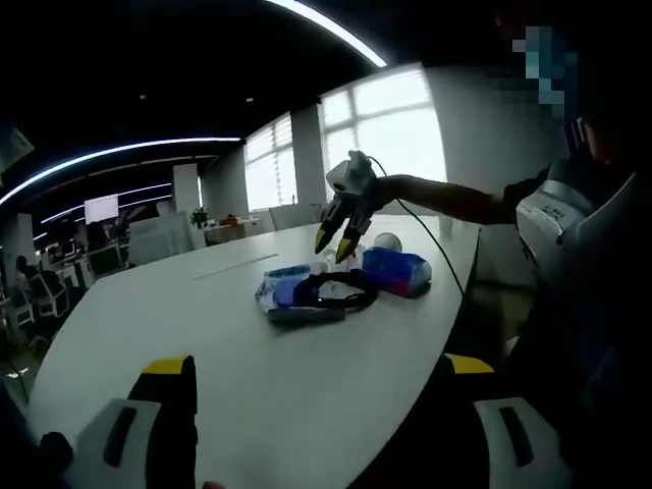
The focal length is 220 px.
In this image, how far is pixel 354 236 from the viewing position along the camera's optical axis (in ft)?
1.279

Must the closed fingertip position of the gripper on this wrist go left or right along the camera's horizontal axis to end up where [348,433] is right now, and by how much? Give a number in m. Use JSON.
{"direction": "right", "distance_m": 0.020}

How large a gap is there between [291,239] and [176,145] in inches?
199.23

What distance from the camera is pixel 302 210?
6.488ft

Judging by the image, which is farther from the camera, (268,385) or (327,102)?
(327,102)

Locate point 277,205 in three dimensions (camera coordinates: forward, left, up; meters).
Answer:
(4.041, 0.916, 0.977)

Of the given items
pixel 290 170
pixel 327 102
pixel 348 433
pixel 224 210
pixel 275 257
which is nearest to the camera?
pixel 348 433

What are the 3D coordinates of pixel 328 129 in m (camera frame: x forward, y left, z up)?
(2.874, -0.056, 1.906)

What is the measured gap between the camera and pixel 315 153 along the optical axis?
306.4cm

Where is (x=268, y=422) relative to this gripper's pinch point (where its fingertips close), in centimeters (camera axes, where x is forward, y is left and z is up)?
(0.5, 4.2, -8.2)

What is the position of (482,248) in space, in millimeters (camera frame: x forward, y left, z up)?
(1929, -1749, 85)

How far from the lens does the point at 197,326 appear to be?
27.8cm

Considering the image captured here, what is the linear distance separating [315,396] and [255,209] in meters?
4.823

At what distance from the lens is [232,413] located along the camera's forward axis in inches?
5.31

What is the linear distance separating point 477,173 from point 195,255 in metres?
2.487

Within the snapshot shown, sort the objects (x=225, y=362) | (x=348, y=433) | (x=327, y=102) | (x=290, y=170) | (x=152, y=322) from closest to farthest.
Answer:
(x=348, y=433) → (x=225, y=362) → (x=152, y=322) → (x=327, y=102) → (x=290, y=170)

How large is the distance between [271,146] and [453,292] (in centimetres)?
434.8

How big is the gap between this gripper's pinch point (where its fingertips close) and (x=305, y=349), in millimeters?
117

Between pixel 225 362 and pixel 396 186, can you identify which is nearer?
pixel 225 362

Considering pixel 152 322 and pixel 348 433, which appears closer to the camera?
pixel 348 433

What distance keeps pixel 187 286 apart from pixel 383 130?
8.930 ft

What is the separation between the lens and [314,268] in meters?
0.442

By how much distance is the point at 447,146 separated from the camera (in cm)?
183.8

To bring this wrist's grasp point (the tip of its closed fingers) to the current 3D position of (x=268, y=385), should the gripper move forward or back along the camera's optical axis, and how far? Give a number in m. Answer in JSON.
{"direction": "forward", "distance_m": 0.047}

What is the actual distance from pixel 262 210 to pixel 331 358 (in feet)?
14.753

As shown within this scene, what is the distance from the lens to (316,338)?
0.807 ft

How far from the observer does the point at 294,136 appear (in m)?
3.258
